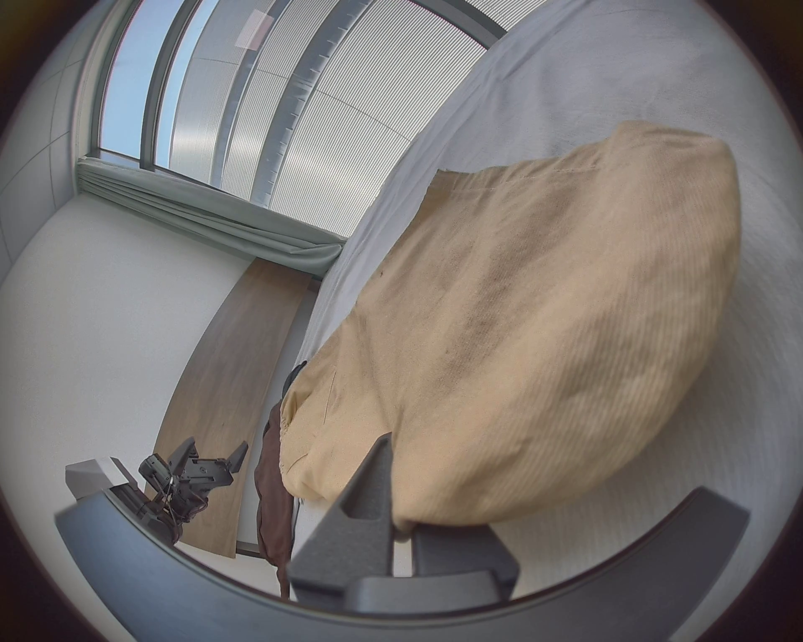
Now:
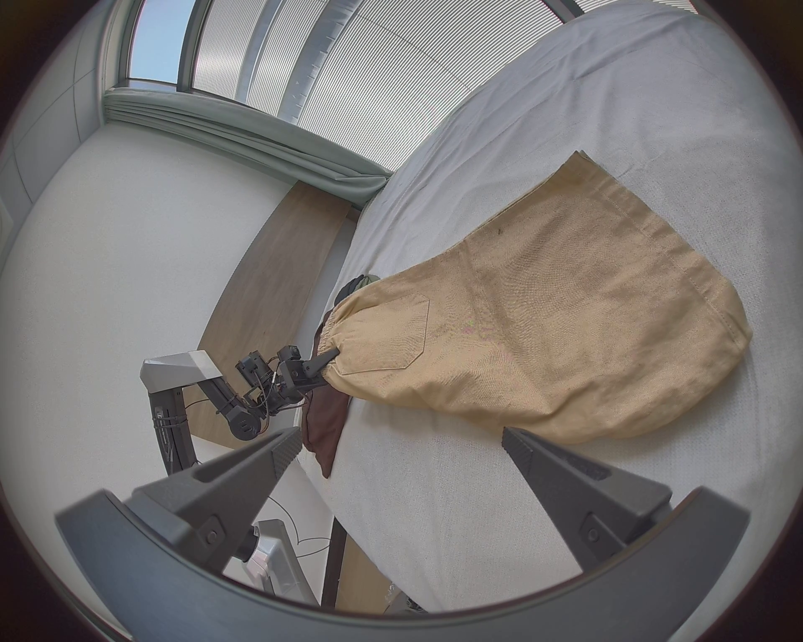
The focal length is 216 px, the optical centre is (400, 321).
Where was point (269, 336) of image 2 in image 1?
[228, 428]
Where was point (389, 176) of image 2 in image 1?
[344, 243]
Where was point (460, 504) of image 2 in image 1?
out of view
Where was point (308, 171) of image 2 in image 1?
[263, 247]
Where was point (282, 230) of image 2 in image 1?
[239, 311]
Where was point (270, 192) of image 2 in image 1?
[228, 270]
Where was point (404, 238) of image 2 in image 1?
[341, 314]
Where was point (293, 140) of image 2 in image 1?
[245, 216]
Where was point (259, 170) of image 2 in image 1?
[217, 248]
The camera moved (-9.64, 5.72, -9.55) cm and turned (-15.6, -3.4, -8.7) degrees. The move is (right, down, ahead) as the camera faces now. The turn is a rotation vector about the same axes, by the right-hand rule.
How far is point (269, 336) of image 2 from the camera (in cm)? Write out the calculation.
Same point in image 1: (228, 428)
Lens distortion: too large to triangulate
Estimated depth ≈ 87.3 cm
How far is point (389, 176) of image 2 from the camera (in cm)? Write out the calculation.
Same point in image 1: (344, 243)
Lens distortion: too large to triangulate
Estimated depth ≈ 113.9 cm
